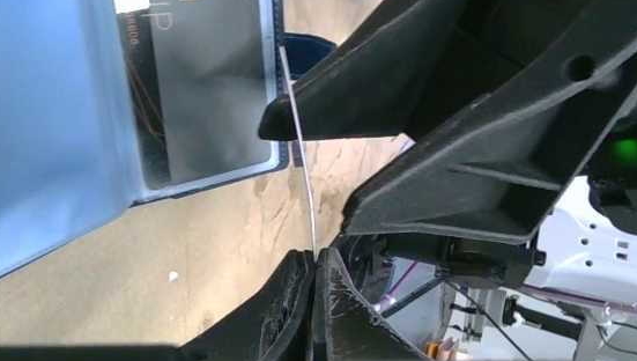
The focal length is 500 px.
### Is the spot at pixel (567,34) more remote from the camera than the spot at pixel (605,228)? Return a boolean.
False

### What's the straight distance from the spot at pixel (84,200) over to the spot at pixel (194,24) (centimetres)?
They're about 7.3cm apart.

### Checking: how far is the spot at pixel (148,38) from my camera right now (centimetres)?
Maybe 17.7cm.

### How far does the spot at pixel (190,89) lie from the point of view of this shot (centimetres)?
Approximately 19.2cm.

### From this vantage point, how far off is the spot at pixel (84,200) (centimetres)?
Somewhere near 16.9cm.

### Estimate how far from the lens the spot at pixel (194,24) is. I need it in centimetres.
Depth: 18.5cm.

